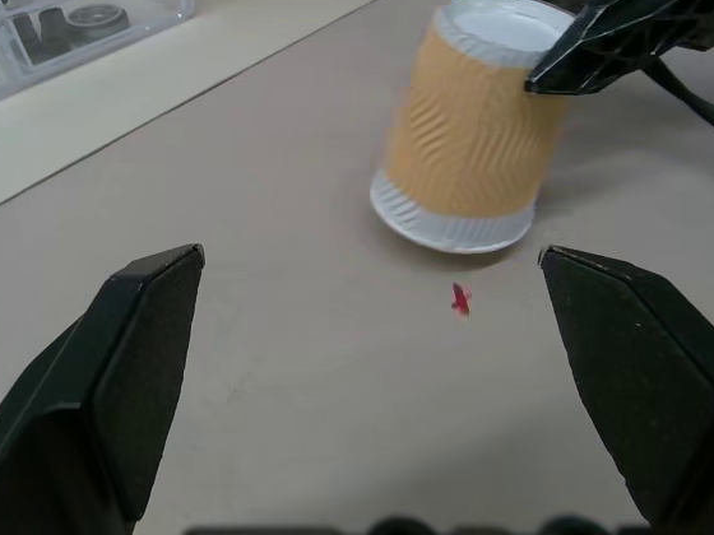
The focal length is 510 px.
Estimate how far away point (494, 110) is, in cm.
17.8
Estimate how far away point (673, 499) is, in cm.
6.5
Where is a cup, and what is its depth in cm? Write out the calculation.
Pixel: (472, 139)
Edge pixels: (407, 98), (553, 147)
Apparent span = sqrt((553 - 407)**2 + (147 - 98)**2) = 154 px
True span ~ 6.0 cm
Depth = focal length * true span / apparent span = 510 * 6.0 / 154 = 19.9 cm
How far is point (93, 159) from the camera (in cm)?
28.9
